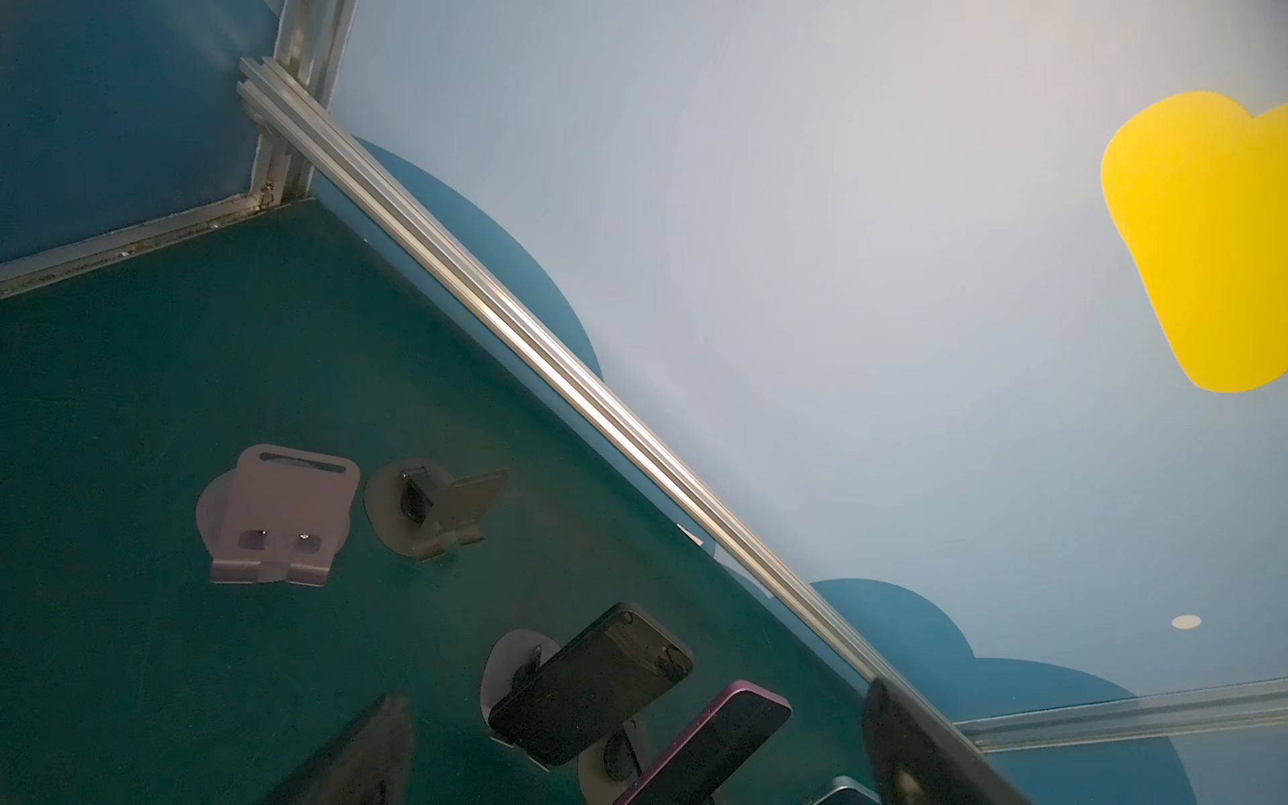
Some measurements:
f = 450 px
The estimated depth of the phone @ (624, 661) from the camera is 11.2 in.
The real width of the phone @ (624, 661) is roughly 2.7 in.
